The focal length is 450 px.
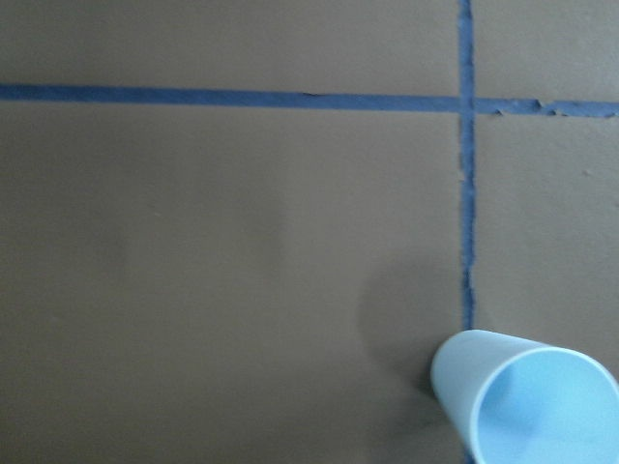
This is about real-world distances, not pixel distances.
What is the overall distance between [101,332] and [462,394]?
0.688ft

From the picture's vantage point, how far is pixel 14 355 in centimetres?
27.1

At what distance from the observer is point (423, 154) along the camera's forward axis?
0.931ft

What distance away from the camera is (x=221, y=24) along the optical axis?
274 millimetres

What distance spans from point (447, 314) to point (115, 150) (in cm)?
23.0

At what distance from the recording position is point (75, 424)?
27.4 centimetres

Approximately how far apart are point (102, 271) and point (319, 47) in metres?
0.191

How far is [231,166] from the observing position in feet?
0.910

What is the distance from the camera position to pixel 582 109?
0.289 m

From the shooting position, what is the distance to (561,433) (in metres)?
0.239

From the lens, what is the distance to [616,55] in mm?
289

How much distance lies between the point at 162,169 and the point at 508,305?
0.767 feet

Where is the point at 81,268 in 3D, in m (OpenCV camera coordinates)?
(-0.138, 0.020, 0.273)

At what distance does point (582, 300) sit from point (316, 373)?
0.588ft

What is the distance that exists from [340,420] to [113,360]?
145 millimetres

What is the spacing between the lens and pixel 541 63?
286 millimetres

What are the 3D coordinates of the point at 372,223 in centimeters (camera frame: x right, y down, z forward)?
(4.0, -0.7, 28.3)

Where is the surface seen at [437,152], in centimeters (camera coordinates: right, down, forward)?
(8.1, -5.2, 28.4)
